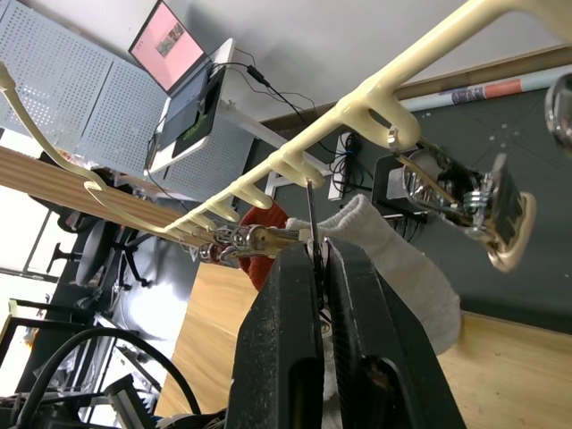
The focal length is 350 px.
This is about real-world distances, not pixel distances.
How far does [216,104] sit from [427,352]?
1.036 m

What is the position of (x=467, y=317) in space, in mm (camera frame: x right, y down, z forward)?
(173, 101, 332)

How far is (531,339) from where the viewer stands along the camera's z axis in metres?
0.293

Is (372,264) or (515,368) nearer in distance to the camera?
(372,264)

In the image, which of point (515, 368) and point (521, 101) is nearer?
point (515, 368)

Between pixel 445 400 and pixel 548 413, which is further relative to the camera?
pixel 548 413

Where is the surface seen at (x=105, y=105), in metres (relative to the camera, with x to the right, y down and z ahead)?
(-0.794, -0.470, 1.519)

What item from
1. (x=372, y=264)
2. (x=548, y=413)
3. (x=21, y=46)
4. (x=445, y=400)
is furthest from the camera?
(x=21, y=46)

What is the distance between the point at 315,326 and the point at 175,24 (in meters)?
1.257

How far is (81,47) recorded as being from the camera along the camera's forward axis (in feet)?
4.766

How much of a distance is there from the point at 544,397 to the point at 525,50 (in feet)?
3.299

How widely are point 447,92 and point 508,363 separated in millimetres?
1047

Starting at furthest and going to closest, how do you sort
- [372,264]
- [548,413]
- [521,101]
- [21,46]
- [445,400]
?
[21,46] → [521,101] → [548,413] → [372,264] → [445,400]

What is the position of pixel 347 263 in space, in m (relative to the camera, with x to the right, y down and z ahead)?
(0.014, 0.012, 0.082)

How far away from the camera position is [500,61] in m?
0.989

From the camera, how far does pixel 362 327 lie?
0.064 m

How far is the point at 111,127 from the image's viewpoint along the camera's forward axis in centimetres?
153.8

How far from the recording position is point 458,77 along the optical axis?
1090 millimetres

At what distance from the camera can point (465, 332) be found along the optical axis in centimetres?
32.9

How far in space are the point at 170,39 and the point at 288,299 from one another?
1.302 meters

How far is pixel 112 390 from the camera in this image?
19.1cm

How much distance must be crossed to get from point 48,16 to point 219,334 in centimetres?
152.6

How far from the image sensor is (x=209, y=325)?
63.9 cm
